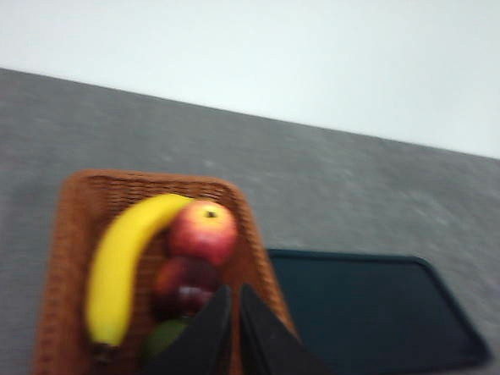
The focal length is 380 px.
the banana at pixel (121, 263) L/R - left
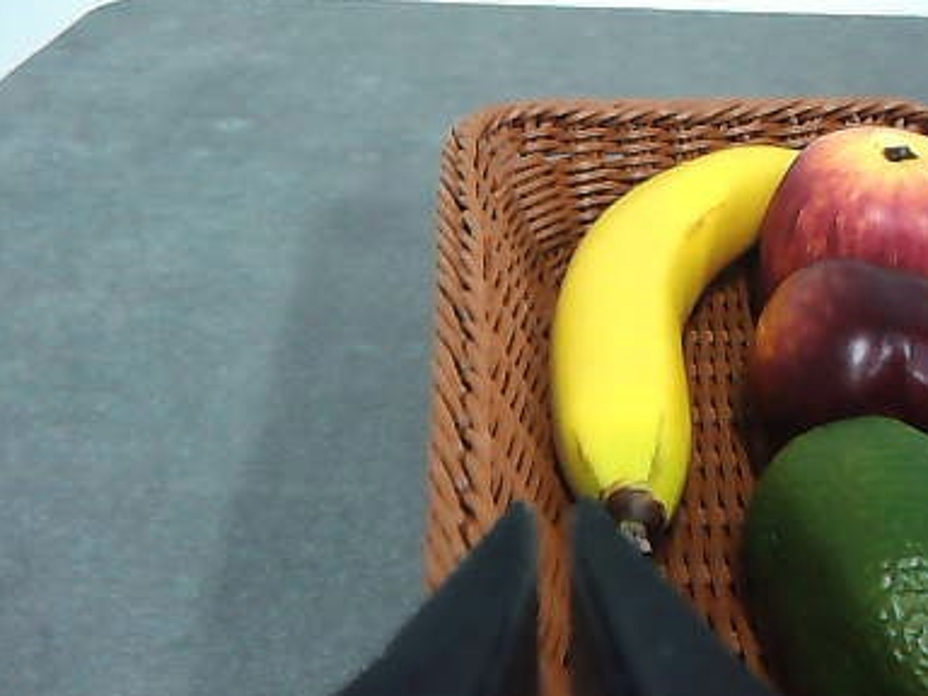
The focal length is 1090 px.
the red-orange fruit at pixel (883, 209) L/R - right
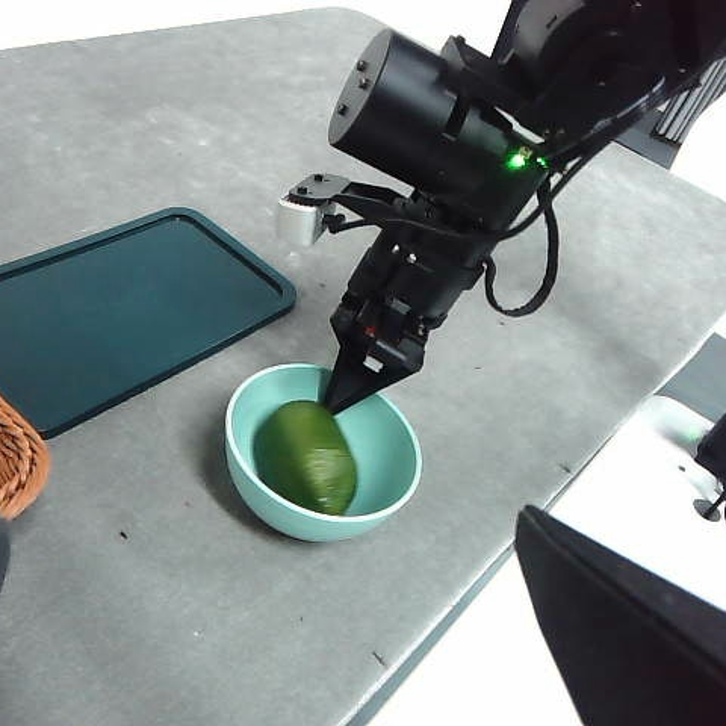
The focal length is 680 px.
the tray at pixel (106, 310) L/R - left
